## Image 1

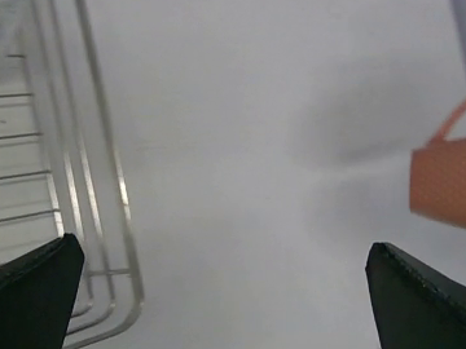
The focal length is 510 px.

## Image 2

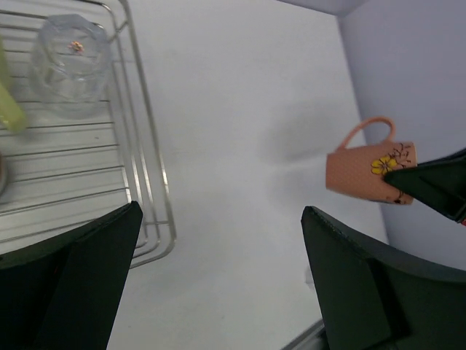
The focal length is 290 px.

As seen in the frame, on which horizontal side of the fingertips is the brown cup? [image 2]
right
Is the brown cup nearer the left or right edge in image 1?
right
